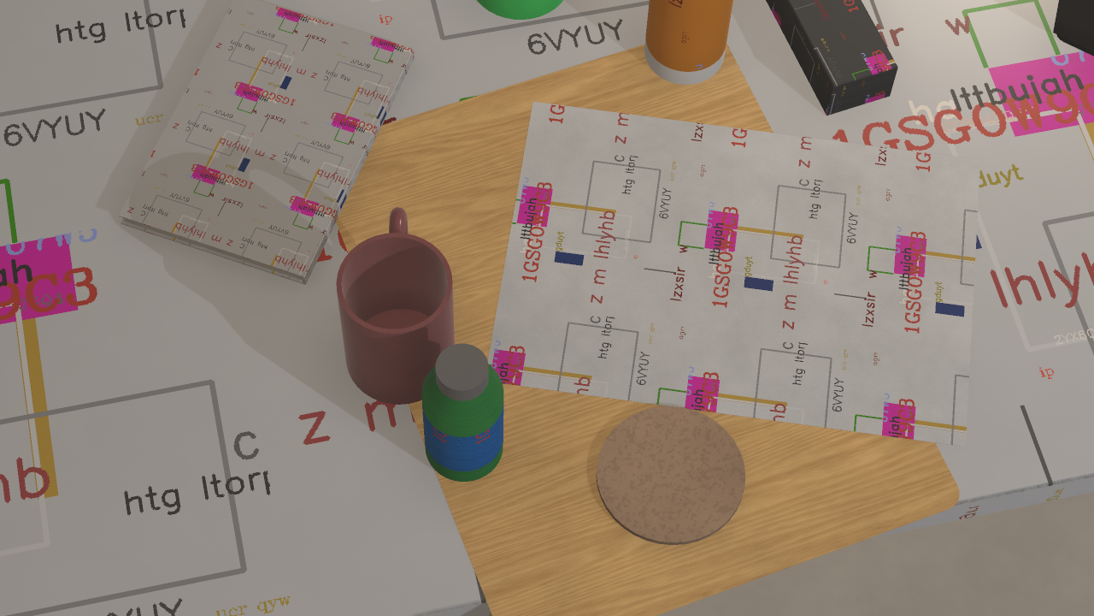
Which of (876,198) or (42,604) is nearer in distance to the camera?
(42,604)

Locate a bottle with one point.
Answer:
[463,414]

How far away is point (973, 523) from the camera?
1973mm

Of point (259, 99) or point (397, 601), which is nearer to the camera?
point (397, 601)

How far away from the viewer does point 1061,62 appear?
1456 millimetres

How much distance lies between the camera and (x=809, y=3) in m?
1.43

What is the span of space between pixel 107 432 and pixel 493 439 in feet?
0.79

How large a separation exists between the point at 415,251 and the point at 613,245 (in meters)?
0.15

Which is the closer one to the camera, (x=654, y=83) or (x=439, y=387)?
(x=439, y=387)

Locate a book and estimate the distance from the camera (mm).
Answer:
[268,139], 1400 mm

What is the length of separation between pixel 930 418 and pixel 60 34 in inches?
24.76

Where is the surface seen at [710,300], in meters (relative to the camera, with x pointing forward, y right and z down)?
(1.360, 0.103, -0.005)

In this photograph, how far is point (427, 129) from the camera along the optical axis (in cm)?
141.8

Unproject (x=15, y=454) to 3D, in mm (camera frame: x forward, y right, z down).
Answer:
(1299, -320, 88)

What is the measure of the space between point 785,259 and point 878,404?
0.375ft

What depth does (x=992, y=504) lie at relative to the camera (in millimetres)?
1312

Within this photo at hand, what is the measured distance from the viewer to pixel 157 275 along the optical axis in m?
1.36

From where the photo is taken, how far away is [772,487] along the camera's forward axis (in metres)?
1.30

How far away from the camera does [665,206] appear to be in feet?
4.57
